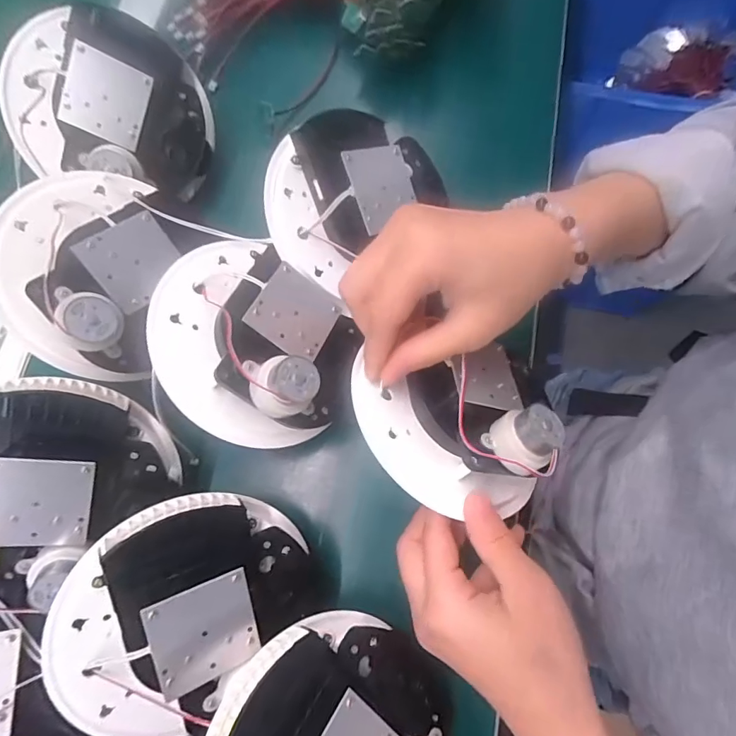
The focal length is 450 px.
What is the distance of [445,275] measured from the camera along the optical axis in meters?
0.194

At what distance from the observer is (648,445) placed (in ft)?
0.890

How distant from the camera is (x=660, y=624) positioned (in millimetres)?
215

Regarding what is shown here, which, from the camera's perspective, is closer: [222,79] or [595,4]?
[222,79]

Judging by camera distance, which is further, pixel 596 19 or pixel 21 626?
pixel 596 19

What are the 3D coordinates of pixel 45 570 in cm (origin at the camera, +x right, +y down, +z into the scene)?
(-16.2, 10.3, 23.7)

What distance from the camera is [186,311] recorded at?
0.842 ft

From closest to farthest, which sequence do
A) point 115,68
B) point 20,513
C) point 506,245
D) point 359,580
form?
point 506,245 → point 20,513 → point 359,580 → point 115,68

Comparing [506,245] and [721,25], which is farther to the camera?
[721,25]

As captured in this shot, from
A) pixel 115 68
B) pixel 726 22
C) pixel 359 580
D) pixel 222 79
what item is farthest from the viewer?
pixel 726 22

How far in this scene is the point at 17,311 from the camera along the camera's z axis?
0.897ft

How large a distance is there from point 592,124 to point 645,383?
0.393 metres

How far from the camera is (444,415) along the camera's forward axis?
0.236m

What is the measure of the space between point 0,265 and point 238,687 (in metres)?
0.259

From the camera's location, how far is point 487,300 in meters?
0.200

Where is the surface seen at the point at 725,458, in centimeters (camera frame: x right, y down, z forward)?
(17.3, 4.4, 20.7)

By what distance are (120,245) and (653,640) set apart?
362mm

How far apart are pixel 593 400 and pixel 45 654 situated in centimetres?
39.5

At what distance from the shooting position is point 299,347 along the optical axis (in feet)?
0.853

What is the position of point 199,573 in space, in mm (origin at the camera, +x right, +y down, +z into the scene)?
(-83, 103, 228)

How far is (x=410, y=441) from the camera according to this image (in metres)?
0.230

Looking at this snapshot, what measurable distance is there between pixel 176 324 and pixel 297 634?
17.2cm

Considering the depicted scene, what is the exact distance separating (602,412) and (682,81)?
74.5 cm
